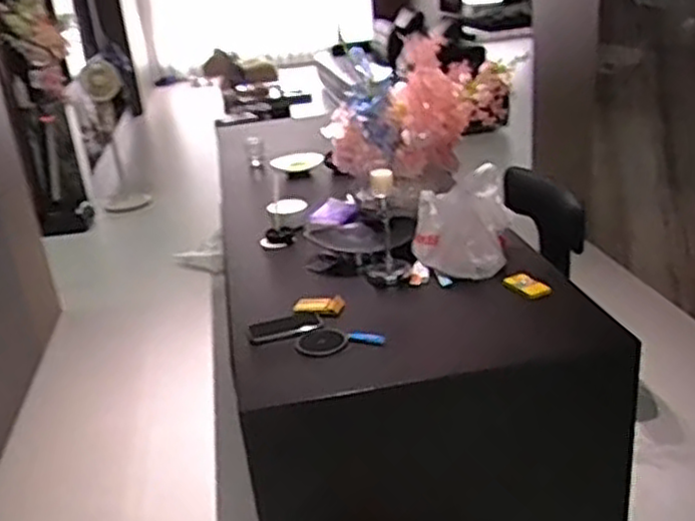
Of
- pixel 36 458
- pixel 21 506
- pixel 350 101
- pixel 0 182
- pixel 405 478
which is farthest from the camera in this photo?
pixel 0 182

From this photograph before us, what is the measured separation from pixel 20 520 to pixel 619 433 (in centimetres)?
156.3

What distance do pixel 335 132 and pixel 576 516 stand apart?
1034 millimetres

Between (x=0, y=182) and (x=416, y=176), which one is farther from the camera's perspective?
(x=0, y=182)

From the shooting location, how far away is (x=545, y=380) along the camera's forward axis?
1.532 metres

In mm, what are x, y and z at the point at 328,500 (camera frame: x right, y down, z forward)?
(-41, 514, 1580)

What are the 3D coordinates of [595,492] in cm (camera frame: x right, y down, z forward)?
(52.7, 49.5, 158.6)

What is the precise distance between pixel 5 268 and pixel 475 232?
65.71 inches

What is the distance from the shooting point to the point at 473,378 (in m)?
1.573

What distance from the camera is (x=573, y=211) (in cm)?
190.2

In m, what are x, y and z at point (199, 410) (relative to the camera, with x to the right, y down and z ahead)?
(-0.480, 0.485, 2.388)

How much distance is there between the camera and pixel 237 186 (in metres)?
2.433

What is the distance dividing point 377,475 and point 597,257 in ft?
5.182

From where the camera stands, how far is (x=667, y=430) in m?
2.128

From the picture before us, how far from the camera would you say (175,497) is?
6.684 feet

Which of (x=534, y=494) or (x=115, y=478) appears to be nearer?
(x=534, y=494)

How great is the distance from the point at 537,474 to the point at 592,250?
1.395 m

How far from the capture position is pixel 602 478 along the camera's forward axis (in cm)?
157.5

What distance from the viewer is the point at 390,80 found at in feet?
5.722

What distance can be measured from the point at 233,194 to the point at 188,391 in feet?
2.257

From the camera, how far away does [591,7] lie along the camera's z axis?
2.645 meters

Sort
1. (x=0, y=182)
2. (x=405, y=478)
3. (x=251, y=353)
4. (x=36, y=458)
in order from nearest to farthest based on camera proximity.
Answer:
1. (x=251, y=353)
2. (x=405, y=478)
3. (x=36, y=458)
4. (x=0, y=182)

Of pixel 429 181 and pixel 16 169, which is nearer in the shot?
pixel 429 181
